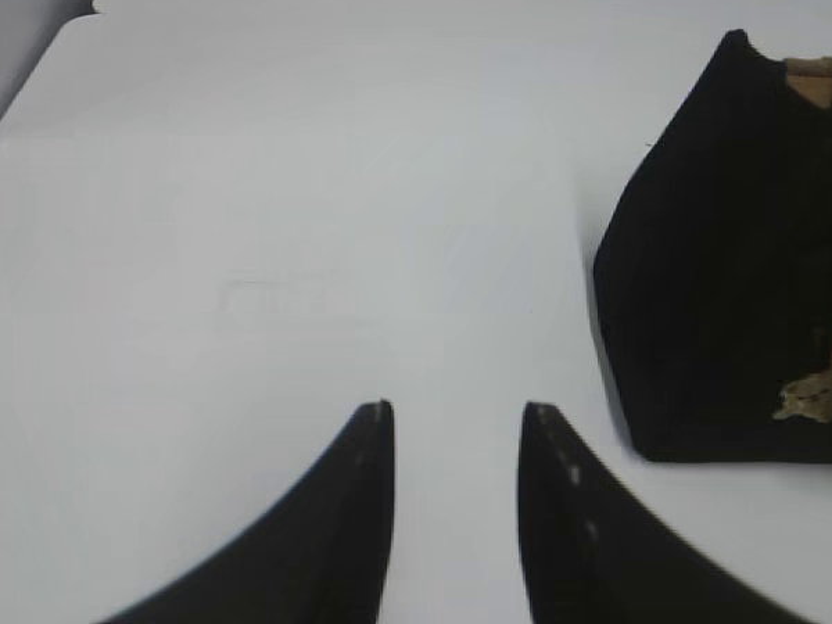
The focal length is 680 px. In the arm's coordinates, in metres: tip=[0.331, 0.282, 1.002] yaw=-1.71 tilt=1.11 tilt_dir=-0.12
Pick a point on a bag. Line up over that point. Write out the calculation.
Bag: at (721, 278)
Where the gripper would land: below the picture
Error right in the picture ≈ 0.127 m
Error up in the picture ≈ 0.163 m
Picture right, in the arm's axes = (cos(yaw), sin(yaw)) = (cos(-1.71), sin(-1.71)) = (-0.139, -0.990)
Picture up, in the arm's axes = (-sin(yaw), cos(yaw)) = (0.990, -0.139)
Move = error right · picture right + error up · picture up = 0.127 · (-0.139, -0.990) + 0.163 · (0.990, -0.139) = (0.144, -0.148) m
Goal = tip + move = (0.331, 0.282) + (0.144, -0.148) = (0.475, 0.134) m
Distance to move = √(0.144² + (-0.148)²) = 0.206 m
Lined up already (within 0.02 m)? 0.206 ≥ 0.02, so no
